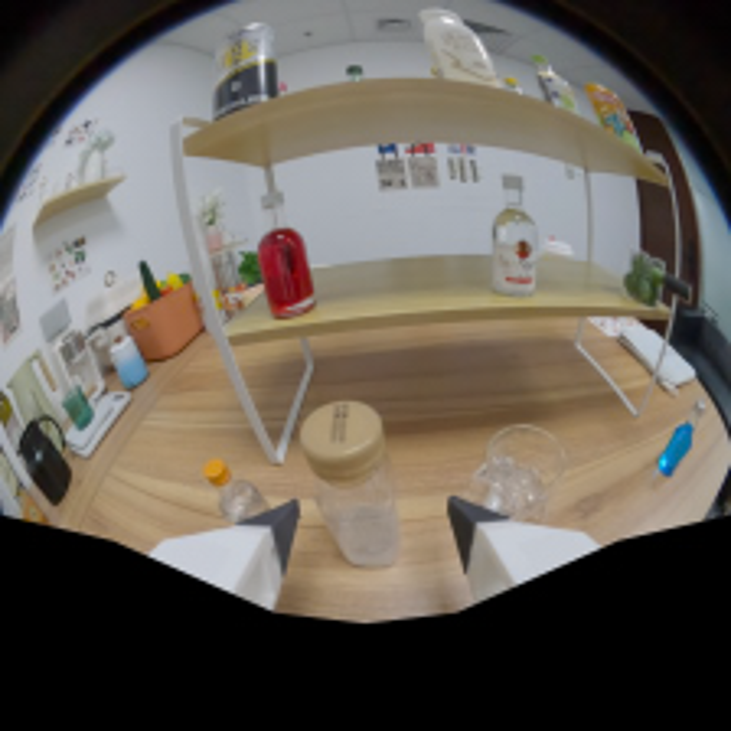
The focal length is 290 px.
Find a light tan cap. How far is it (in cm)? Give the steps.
Position in the image: (341, 442)
Edges: (301, 443), (383, 443)
Span in the image = 383 - 301 = 82 px
Real span ≈ 3.5 cm
Depth = focal length × real span / span in the image = 290 × 3.5 / 82 = 12.4 cm
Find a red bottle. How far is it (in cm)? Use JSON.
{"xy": [282, 256], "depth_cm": 19.1}
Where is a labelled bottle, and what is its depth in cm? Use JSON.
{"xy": [239, 500], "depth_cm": 18.1}
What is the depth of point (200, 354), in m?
0.579
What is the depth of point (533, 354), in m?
0.412
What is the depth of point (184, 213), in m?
0.150
